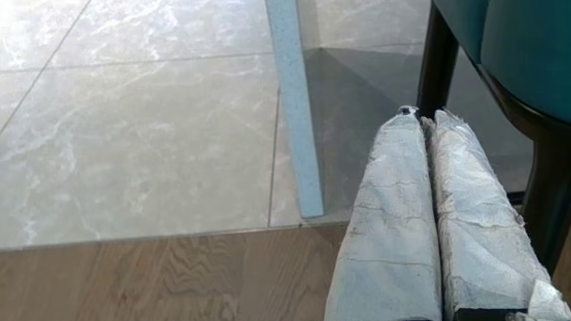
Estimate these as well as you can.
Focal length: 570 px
the point at (x=133, y=112) distance to camera (m): 1.35
closer: the point at (x=401, y=59) or the point at (x=155, y=319): point at (x=155, y=319)
the point at (x=114, y=177)/the point at (x=35, y=14) farther from lens: point at (x=35, y=14)
the point at (x=203, y=215) range from camera (m): 1.07
camera range to the point at (x=411, y=40) (m): 1.46
straight-line distance the point at (x=203, y=215) to the point at (x=114, y=177) (m): 0.23
